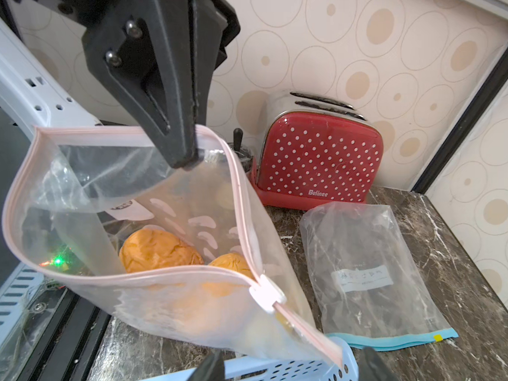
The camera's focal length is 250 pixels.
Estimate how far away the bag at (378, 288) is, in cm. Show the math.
Real span ≈ 26.4 cm
Edges: (357, 203), (394, 349)
Span in the image = √((394 - 357)² + (349 - 203)²) = 151 px
Depth = focal length · real span / span in the image = 250 · 26.4 / 151 = 43.7 cm
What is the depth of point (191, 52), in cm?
12.9
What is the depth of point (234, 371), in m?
0.239
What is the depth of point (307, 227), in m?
0.489
